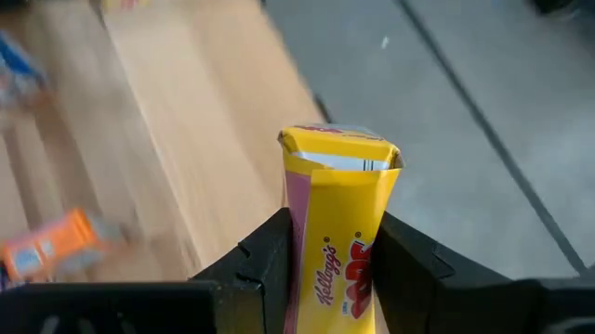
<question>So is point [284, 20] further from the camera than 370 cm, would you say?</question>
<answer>Nope.</answer>
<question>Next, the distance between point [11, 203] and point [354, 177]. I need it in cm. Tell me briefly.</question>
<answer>Around 53.5 cm, point to point.</answer>
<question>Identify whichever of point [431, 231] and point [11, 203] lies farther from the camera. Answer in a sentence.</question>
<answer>Point [431, 231] is the more distant one.</answer>
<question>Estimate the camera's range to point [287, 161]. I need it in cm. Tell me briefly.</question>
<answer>Maybe 8.7 cm.</answer>
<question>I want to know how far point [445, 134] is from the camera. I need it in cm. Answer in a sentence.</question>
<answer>Point [445, 134] sits about 164.3 cm away.</answer>
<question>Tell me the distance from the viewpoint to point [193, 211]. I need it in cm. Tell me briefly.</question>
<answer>Looks like 45.6 cm.</answer>
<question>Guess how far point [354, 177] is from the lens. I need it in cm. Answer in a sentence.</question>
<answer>Its depth is about 8.0 cm.</answer>
